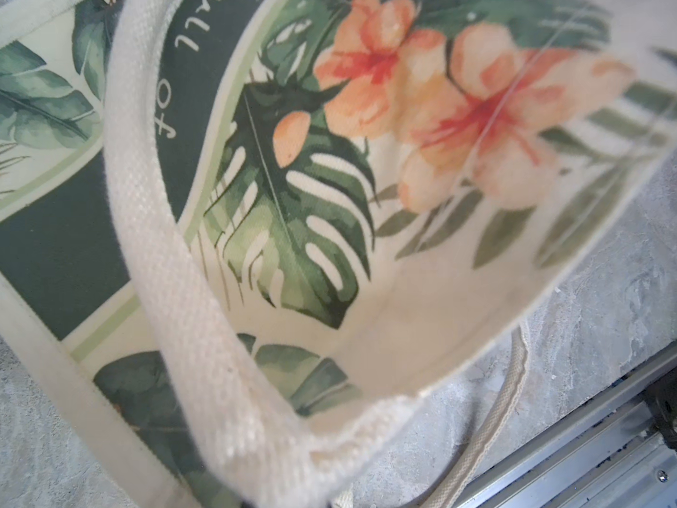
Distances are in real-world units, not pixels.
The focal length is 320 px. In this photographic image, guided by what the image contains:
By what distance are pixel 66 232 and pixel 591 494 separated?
0.476 m

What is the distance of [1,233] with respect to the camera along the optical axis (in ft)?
0.443

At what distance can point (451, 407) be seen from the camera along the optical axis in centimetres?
30.9

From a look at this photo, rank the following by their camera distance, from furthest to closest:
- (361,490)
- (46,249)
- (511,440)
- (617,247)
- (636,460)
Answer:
(617,247), (636,460), (511,440), (361,490), (46,249)

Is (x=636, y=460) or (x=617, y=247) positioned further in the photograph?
(x=617, y=247)

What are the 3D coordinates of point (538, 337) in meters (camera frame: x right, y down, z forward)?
(0.194, 0.078, 0.353)

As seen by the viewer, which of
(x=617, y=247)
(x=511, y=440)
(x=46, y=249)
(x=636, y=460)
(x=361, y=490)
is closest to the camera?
(x=46, y=249)

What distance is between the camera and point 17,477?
18.8 cm

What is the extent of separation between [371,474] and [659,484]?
0.991 ft

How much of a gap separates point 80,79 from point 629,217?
541mm

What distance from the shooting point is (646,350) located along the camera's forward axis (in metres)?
0.394

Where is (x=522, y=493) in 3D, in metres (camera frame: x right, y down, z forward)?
(0.162, 0.202, 0.318)

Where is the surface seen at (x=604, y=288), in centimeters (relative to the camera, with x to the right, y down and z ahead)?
(27.7, 3.5, 39.1)

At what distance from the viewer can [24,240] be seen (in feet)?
0.449

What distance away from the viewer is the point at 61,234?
0.142 meters

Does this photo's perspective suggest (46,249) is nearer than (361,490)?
Yes

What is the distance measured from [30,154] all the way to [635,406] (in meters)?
0.552

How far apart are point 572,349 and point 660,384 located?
0.105 metres

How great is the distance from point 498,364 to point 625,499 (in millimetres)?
172

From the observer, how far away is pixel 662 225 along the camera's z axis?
43.4 cm

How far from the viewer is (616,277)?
0.399m

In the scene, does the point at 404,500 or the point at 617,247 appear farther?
the point at 617,247

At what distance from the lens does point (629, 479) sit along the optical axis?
358 millimetres
